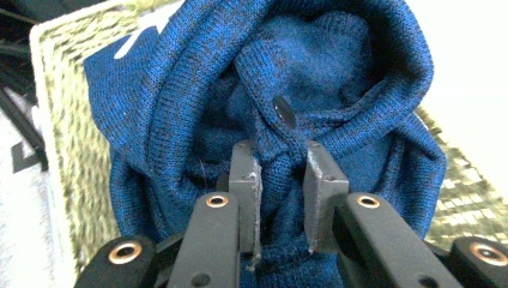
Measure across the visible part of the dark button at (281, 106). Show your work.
True size ≈ 1.3 cm
Opposite edges: (275, 96), (294, 127)
Size in pixels = √((294 − 275)² + (127 − 96)²) = 36 px
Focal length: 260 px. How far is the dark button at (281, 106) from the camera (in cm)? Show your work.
Distance = focal length × true size / size in pixels = 260 × 1.3 / 36 = 9.4 cm
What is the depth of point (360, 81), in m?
0.116
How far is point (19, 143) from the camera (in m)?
0.328
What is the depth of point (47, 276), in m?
0.269
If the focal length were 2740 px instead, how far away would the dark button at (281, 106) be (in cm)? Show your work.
Distance = focal length × true size / size in pixels = 2740 × 1.3 / 36 = 98.9 cm
